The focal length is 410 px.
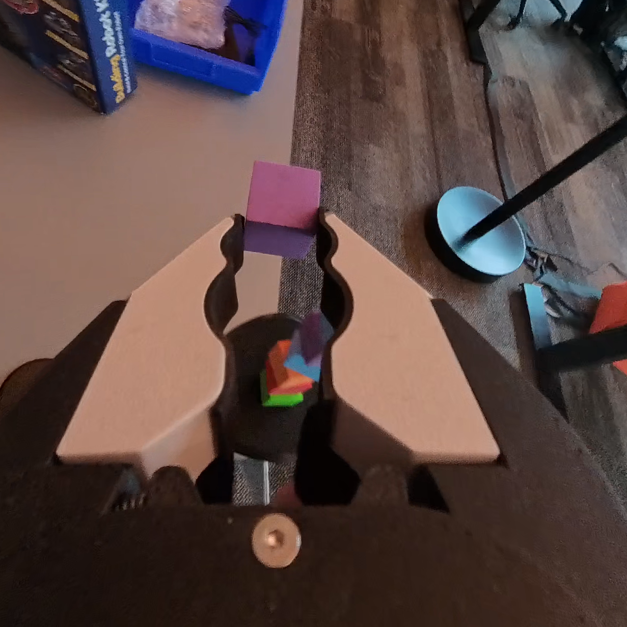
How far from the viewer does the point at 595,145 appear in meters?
1.106

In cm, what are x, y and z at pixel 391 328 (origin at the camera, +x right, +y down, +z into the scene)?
(1.6, 0.2, 8.9)

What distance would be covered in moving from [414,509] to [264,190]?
0.108m

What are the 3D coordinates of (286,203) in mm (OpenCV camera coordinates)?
(-10, -40, 137)

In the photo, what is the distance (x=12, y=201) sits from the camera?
37.3cm

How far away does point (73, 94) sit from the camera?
1.387 ft

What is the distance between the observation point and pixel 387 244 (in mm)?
1449

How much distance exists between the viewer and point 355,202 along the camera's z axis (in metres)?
1.460

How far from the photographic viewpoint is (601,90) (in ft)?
7.675

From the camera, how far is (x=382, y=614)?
5.0 centimetres

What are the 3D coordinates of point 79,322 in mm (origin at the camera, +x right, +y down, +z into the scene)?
(-218, 3, 366)

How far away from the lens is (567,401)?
148.8 cm

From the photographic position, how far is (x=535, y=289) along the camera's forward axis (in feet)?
5.112
